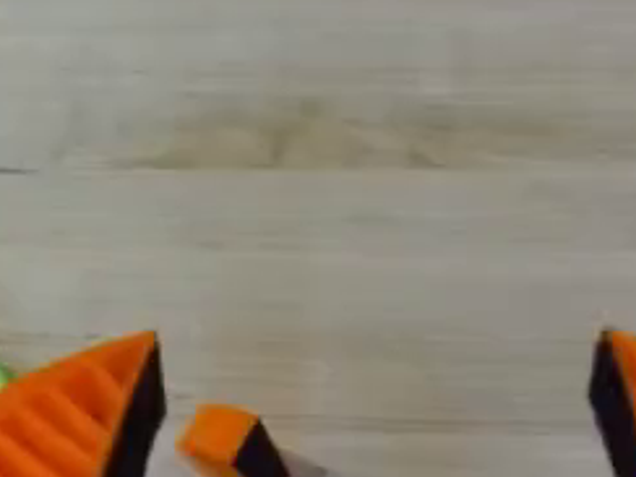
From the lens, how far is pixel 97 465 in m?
0.17

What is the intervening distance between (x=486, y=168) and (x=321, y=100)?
0.10 meters

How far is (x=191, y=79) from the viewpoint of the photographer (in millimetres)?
529

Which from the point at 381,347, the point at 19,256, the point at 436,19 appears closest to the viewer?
the point at 381,347

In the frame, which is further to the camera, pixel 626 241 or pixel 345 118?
pixel 345 118

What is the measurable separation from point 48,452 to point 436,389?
10.90 inches

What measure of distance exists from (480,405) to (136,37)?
284 mm

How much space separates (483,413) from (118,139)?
0.791ft

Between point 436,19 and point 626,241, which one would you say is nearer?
point 626,241

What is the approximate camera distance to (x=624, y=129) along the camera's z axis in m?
0.48

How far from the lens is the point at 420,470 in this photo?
1.355ft

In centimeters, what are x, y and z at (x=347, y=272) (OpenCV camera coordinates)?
(1.5, 1.7, 46.3)

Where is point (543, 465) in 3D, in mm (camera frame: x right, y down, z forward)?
(99, 99, 408)

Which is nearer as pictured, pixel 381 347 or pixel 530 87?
pixel 381 347

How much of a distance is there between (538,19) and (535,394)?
0.21 m

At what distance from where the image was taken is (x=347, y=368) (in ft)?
1.44

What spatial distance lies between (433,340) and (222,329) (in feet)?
0.33

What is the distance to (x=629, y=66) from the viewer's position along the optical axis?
0.50 metres

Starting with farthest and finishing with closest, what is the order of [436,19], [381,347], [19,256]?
[436,19]
[19,256]
[381,347]

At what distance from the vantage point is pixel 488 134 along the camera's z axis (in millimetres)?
491

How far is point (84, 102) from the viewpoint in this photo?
530mm

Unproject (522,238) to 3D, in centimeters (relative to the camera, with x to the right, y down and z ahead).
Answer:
(9.9, 0.0, 46.0)

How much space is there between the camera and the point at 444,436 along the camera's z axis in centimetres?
41.9
